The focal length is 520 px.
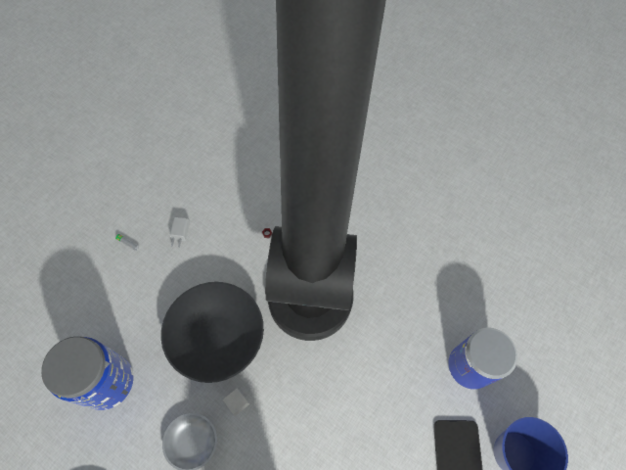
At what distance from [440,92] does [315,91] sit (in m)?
0.73

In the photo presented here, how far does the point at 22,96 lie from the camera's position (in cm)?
105.8

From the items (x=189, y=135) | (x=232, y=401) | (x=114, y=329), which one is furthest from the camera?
(x=189, y=135)

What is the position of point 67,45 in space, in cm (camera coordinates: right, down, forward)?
(-52.5, -40.4, 111.5)

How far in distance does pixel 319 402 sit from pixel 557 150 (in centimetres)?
67.0

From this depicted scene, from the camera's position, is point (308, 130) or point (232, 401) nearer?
point (308, 130)

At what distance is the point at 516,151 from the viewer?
1.03 meters

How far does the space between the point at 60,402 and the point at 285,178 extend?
55.5cm

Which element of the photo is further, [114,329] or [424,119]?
[424,119]

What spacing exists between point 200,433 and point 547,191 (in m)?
0.75

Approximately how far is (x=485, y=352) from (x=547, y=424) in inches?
5.20

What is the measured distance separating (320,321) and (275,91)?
501 mm

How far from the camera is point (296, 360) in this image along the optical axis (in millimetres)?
850

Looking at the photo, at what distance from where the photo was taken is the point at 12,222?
0.94m

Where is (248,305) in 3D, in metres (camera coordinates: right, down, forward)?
(-0.105, 0.114, 0.853)

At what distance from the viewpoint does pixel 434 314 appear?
2.909 feet

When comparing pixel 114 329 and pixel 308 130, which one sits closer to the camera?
pixel 308 130

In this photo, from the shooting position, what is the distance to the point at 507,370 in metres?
0.74

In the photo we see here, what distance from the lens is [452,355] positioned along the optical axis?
83.1 cm

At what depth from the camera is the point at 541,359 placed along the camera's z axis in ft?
2.82

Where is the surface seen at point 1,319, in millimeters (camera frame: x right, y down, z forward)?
(-518, 141, 869)

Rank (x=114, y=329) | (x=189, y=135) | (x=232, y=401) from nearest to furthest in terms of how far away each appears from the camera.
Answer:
1. (x=232, y=401)
2. (x=114, y=329)
3. (x=189, y=135)

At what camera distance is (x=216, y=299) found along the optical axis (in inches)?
34.27
